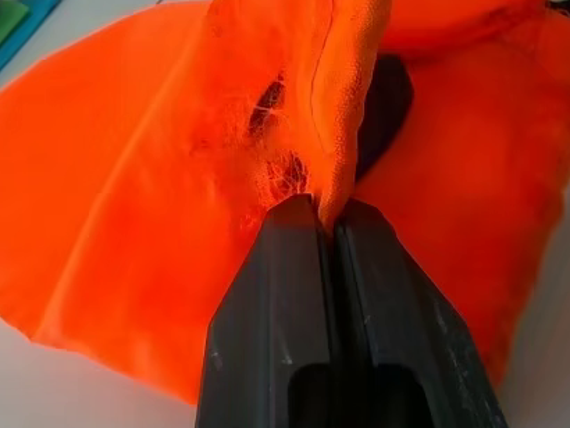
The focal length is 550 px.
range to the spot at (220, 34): 13.1 centimetres
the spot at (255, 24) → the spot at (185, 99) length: 2.5 centimetres
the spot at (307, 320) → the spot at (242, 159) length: 6.7 centimetres
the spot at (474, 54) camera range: 14.1 centimetres
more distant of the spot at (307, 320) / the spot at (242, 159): The spot at (242, 159)
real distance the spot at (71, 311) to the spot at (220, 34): 7.8 centimetres
